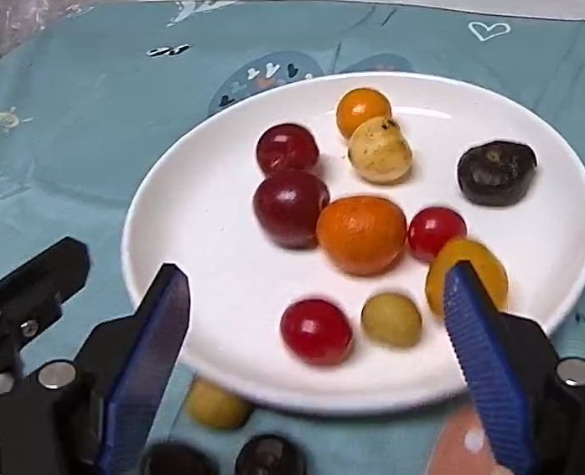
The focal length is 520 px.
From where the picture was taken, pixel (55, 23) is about 64.5 centimetres away.
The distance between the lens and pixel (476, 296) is 10.3 centimetres.
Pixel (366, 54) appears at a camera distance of 41.9 centimetres.
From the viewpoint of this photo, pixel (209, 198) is 32.3 centimetres away.
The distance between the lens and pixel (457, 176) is 28.7 centimetres.
